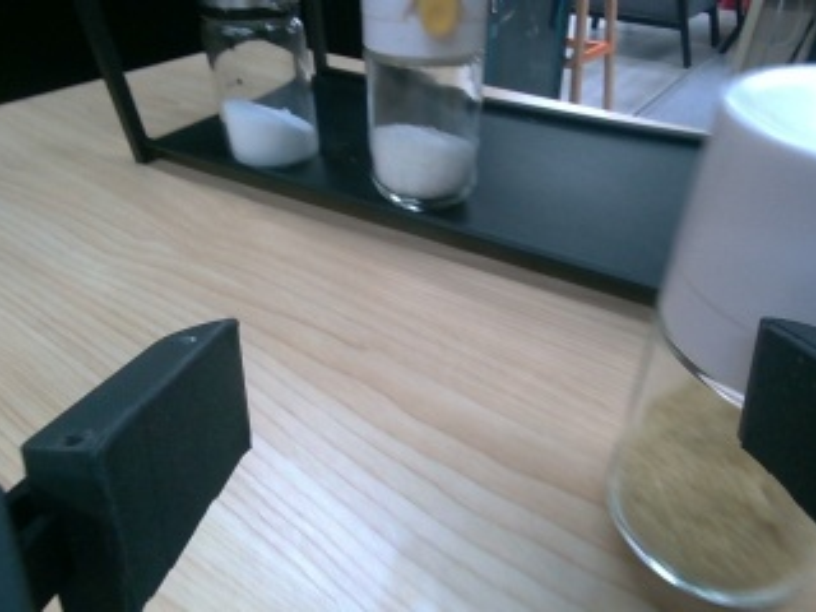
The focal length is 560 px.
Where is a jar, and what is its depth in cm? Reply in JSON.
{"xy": [251, 29], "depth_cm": 30.1}
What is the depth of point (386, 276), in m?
0.278
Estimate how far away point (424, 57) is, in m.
0.251
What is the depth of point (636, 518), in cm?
15.4
